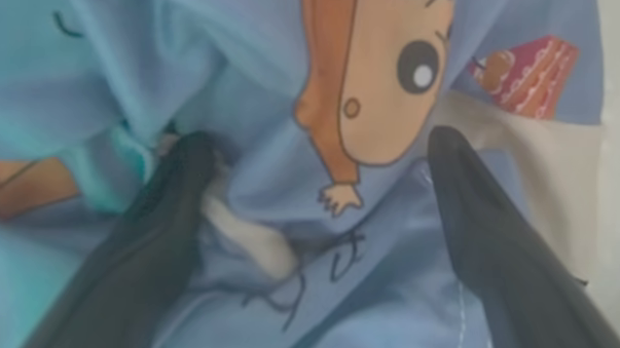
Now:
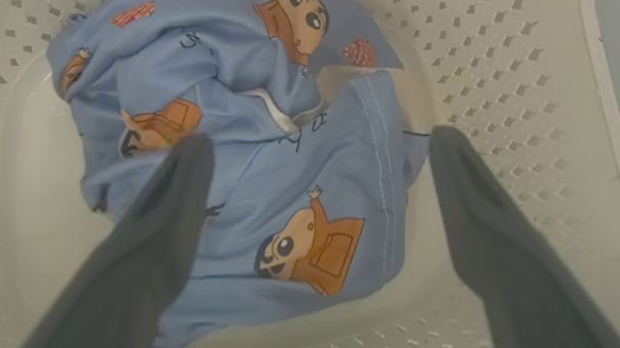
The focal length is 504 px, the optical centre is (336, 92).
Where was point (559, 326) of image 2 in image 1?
on the gripper
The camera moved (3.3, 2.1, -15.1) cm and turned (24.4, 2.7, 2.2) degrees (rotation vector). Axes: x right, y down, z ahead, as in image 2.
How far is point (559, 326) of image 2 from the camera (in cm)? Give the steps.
Same point in image 1: it moves with the camera, so can't triangulate
Depth by eye ≈ 6.1 cm
